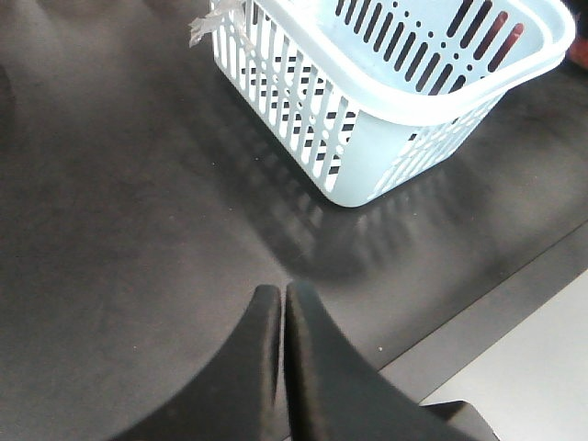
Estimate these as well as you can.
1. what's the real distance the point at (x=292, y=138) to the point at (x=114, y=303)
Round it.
0.19 metres
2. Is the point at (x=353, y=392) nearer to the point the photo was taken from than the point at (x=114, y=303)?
yep
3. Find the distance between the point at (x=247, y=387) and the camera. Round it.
0.07 metres
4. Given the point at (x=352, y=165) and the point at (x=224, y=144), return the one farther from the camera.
the point at (x=224, y=144)
